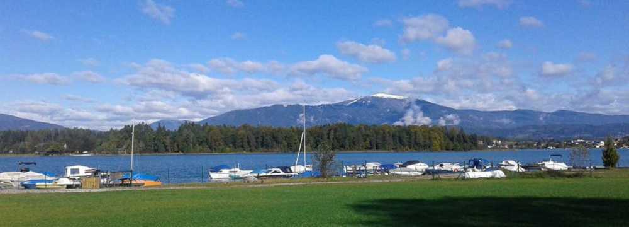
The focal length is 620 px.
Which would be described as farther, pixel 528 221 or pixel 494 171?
pixel 494 171

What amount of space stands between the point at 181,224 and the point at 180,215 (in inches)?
125

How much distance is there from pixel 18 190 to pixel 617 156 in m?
56.7

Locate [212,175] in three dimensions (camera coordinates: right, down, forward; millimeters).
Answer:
(-11267, 6872, 69312)

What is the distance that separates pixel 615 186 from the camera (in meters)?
34.3

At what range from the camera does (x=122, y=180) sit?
163 ft

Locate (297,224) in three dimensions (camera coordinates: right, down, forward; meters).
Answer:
(-0.53, 3.51, 19.88)

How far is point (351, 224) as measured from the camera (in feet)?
64.3

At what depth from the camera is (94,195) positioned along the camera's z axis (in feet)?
119

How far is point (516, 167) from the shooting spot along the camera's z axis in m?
70.9

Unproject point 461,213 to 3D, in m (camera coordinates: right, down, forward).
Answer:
(5.18, 3.51, 22.03)

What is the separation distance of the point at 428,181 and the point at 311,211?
2345 centimetres

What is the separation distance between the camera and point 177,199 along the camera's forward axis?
31.7 metres

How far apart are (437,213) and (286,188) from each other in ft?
61.3

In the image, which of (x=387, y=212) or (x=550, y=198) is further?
(x=550, y=198)

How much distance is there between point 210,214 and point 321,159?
30.1 metres

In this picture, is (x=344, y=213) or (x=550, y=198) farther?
(x=550, y=198)

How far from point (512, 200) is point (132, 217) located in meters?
15.6

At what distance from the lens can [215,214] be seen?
2358 centimetres

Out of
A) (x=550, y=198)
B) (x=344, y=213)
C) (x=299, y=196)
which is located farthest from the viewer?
(x=299, y=196)

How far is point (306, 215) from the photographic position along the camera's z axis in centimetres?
2222

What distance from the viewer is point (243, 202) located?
29.1m

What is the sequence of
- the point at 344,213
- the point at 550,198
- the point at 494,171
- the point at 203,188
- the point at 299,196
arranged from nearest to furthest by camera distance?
the point at 344,213 → the point at 550,198 → the point at 299,196 → the point at 203,188 → the point at 494,171
